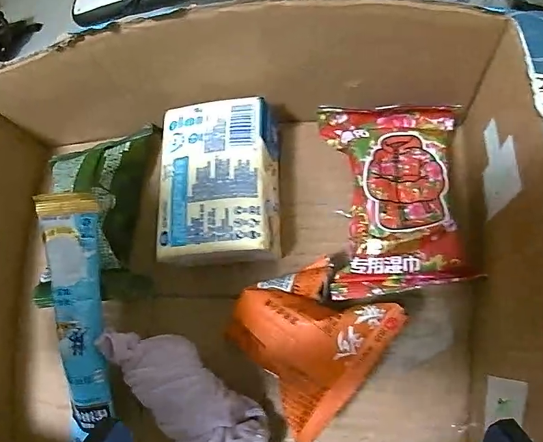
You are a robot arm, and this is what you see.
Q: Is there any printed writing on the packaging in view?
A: Yes, several of the packages have printing on them.
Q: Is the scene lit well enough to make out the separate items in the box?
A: Yes, the lighting is good enough to tell the items apart.
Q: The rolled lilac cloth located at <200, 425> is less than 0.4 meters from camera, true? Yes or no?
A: yes
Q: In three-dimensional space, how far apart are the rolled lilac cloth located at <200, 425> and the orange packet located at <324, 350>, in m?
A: 0.075
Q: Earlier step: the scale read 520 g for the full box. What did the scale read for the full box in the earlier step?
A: The scale read 520 g.
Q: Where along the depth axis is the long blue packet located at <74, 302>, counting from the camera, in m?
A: 0.198
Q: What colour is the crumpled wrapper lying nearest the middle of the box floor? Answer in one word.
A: Orange
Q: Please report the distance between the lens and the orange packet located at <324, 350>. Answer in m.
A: 0.176
